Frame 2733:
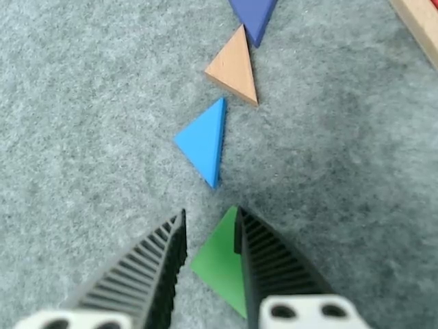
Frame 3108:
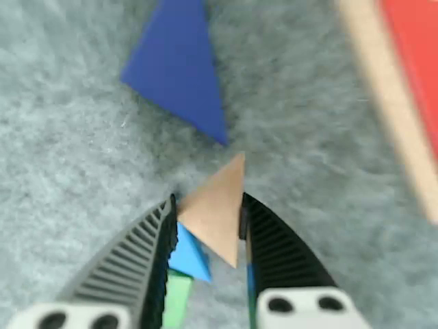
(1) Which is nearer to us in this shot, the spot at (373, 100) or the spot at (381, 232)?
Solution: the spot at (373, 100)
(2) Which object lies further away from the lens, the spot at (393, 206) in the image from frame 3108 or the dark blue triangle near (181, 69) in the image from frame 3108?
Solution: the spot at (393, 206) in the image from frame 3108
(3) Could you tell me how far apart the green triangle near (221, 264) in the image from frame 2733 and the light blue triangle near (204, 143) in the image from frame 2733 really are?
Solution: about 6.1 cm
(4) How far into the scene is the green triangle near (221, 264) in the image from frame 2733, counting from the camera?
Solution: about 13.9 cm
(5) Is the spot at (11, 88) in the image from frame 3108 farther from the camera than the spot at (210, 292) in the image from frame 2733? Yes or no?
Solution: no
